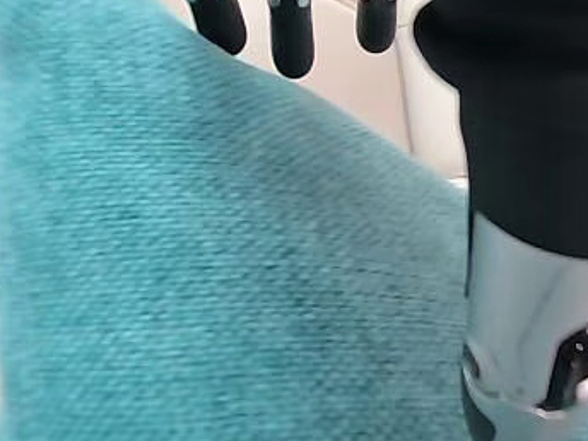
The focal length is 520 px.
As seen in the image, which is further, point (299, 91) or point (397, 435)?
point (299, 91)

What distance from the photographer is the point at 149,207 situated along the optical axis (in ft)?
0.339

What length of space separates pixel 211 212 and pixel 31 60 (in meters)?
0.051

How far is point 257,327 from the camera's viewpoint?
0.097m

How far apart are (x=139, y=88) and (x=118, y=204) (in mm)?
25

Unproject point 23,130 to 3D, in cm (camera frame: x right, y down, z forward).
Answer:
(-5.4, -1.9, 11.4)

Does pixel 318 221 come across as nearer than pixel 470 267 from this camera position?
No

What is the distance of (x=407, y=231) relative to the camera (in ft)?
0.353

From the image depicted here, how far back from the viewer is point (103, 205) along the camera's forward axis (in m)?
0.105

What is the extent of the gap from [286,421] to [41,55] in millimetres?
87

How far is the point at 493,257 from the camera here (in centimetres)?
6.5

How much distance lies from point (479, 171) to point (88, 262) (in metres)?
0.074

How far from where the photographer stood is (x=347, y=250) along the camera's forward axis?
0.337 ft

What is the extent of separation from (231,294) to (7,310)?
0.045 meters

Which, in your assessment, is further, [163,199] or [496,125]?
[163,199]

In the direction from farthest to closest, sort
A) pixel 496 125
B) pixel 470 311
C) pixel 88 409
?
pixel 88 409, pixel 470 311, pixel 496 125

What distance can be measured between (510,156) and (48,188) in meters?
0.089

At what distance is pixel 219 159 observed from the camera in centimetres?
10.6

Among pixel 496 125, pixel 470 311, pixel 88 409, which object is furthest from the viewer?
pixel 88 409

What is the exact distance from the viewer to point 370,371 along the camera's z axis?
95mm

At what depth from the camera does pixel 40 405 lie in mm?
104

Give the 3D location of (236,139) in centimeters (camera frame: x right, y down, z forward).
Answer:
(-1.2, -1.7, 10.8)

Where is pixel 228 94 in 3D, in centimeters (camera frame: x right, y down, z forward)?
(-1.4, -2.7, 11.2)
